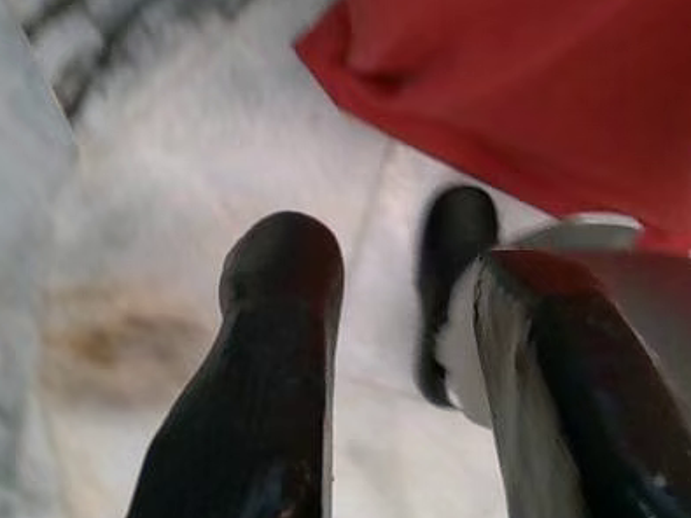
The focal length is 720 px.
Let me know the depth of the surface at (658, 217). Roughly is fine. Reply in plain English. The depth at the surface at (658, 217) is 47 cm.
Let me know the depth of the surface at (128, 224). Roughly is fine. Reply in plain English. The depth at the surface at (128, 224) is 62 cm.
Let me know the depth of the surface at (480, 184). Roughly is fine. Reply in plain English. The depth at the surface at (480, 184) is 61 cm.
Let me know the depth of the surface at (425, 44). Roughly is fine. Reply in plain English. The depth at the surface at (425, 44) is 37 cm.
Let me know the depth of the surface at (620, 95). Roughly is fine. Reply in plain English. The depth at the surface at (620, 95) is 34 cm.
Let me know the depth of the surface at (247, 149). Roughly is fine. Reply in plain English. The depth at the surface at (247, 149) is 61 cm.
